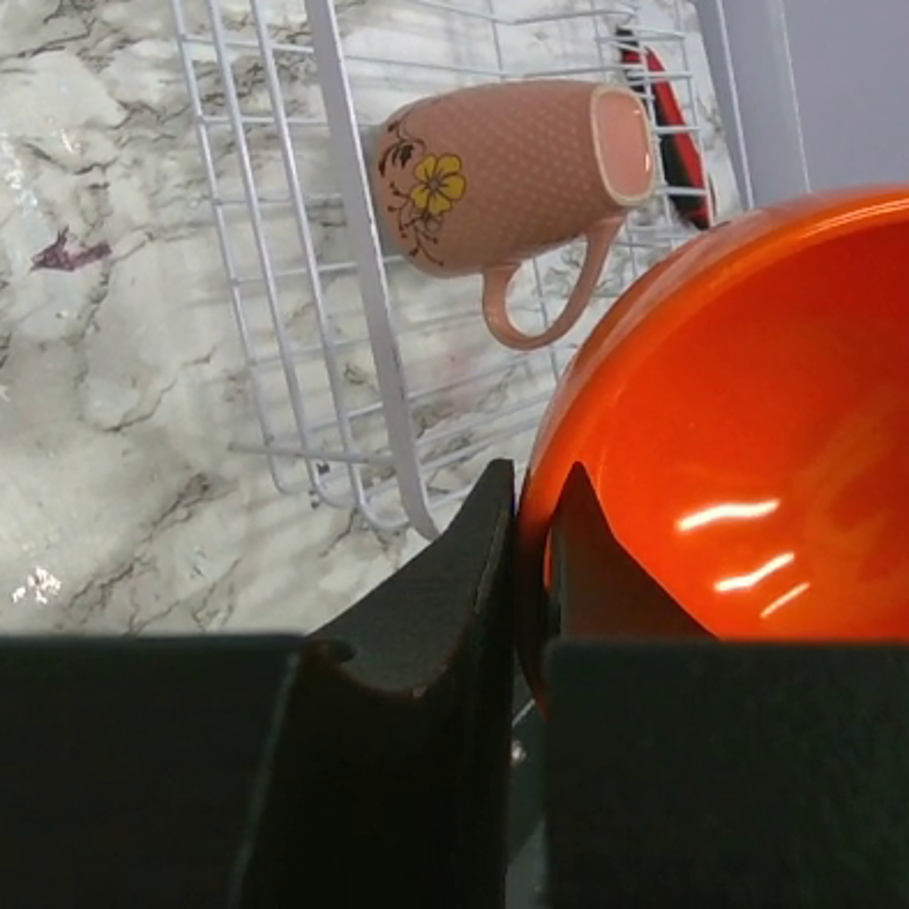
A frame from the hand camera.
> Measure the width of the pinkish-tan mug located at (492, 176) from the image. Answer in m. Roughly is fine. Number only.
0.11
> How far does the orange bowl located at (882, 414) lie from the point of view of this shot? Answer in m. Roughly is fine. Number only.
0.18
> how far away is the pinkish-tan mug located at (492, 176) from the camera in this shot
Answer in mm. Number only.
359
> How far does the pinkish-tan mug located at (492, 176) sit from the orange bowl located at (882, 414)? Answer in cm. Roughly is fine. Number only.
22
